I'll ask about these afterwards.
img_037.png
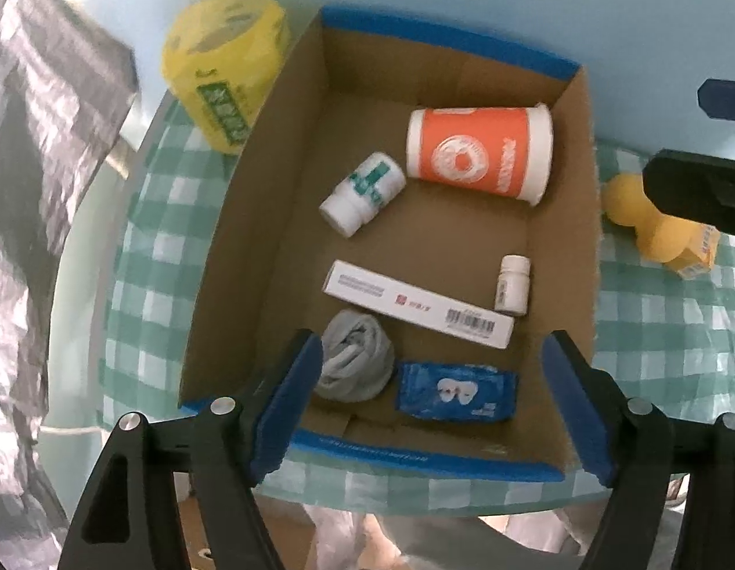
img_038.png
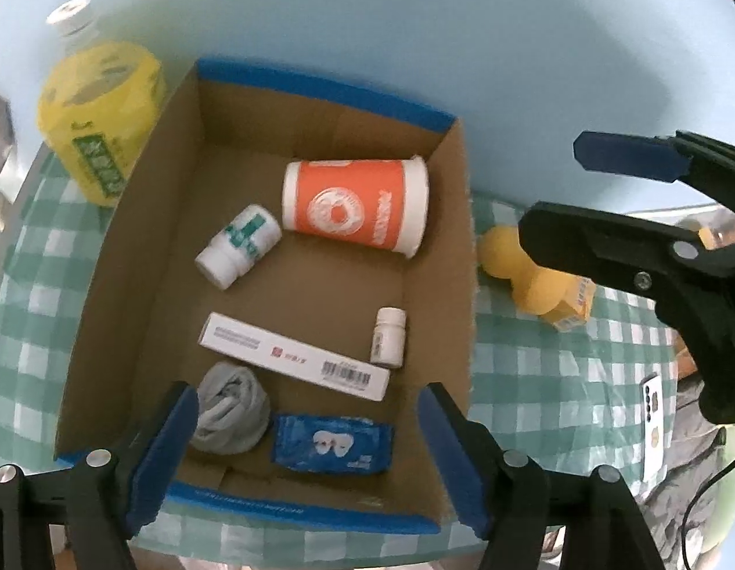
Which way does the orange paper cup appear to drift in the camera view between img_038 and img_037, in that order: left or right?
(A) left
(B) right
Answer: B
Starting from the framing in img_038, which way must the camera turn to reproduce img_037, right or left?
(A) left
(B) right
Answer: A
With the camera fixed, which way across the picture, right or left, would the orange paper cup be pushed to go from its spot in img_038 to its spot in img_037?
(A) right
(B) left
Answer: A
